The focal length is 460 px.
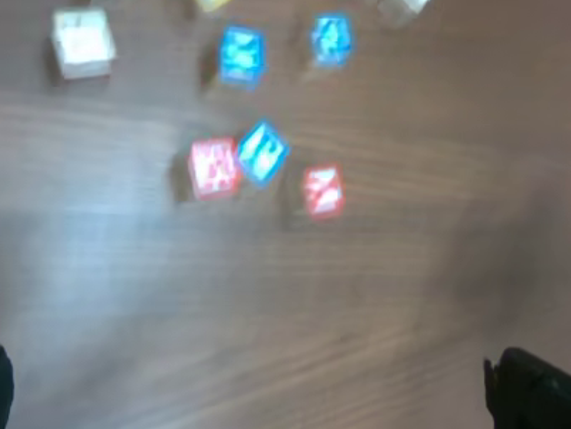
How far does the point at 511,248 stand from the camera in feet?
1.569

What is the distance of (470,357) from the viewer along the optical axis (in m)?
0.434

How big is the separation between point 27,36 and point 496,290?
1.463 ft

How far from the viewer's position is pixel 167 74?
314 millimetres

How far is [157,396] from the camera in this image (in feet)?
0.952

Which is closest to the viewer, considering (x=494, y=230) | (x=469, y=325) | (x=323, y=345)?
(x=323, y=345)

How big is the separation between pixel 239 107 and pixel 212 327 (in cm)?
15.9

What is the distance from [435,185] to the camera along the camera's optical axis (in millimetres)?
434

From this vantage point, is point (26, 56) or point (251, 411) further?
point (251, 411)

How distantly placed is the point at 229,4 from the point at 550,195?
15.56 inches

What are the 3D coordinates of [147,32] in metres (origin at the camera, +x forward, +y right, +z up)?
(0.310, -0.095, 0.126)

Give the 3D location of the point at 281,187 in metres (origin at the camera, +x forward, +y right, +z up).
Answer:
(0.352, -0.004, 0.020)

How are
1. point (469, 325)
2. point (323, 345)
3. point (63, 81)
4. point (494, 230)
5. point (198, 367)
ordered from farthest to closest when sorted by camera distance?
point (494, 230)
point (469, 325)
point (323, 345)
point (198, 367)
point (63, 81)

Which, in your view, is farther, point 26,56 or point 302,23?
point 302,23

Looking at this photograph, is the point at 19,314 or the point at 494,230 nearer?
the point at 19,314

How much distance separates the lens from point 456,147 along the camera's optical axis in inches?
17.84

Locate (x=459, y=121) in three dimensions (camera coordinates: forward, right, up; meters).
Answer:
(0.459, 0.167, 0.089)

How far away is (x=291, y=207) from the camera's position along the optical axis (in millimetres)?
354

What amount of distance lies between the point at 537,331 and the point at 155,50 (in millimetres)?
446

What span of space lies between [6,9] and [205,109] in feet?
0.451

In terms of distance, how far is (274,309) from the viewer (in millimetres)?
338

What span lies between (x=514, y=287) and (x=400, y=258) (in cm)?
14.9

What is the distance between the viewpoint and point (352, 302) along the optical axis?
14.73 inches
